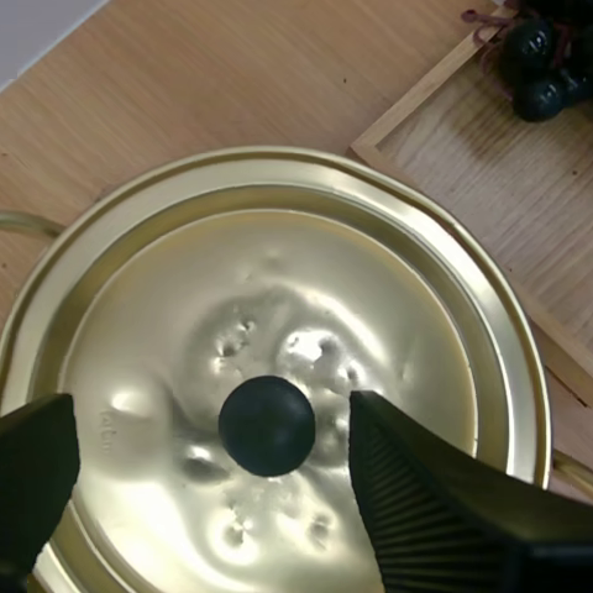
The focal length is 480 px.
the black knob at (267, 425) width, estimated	2.5 centimeters
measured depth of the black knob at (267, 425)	11.8 centimeters
